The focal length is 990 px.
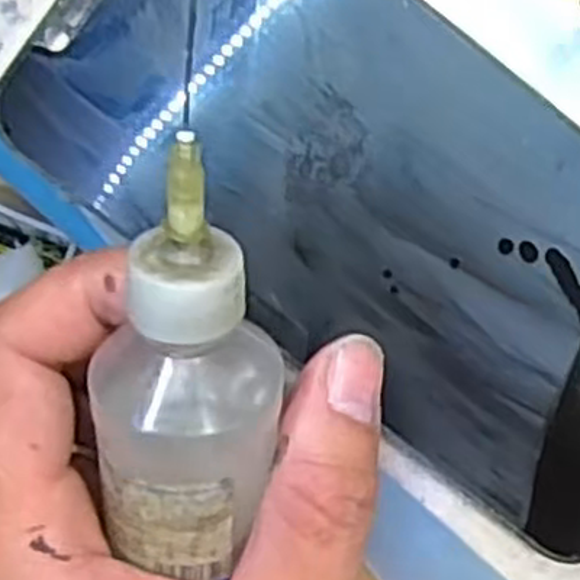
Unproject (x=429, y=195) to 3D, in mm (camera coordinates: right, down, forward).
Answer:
(29, -20, 203)

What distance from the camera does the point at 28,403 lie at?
0.188m

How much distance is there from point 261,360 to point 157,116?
56 millimetres

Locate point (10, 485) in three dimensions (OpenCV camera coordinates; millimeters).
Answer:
(-48, 34, 185)

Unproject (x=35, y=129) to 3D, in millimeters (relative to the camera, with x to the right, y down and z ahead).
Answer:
(-51, -33, 214)

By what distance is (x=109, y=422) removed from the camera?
18.8 cm

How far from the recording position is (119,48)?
0.207 metres

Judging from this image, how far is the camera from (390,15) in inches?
7.83

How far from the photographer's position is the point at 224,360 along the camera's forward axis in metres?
0.185

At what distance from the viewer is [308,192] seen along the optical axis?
20.4cm

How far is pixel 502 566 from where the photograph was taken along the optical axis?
8.42 inches

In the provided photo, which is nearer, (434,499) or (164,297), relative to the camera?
(164,297)

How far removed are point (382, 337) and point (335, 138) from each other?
0.042 metres

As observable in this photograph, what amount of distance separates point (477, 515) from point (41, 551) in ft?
0.292

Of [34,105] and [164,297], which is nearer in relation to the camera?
[164,297]

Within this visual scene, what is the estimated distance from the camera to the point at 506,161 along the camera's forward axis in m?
0.199

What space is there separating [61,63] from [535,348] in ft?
0.369

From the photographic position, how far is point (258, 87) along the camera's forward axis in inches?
8.01

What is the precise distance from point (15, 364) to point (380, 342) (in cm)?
7.0
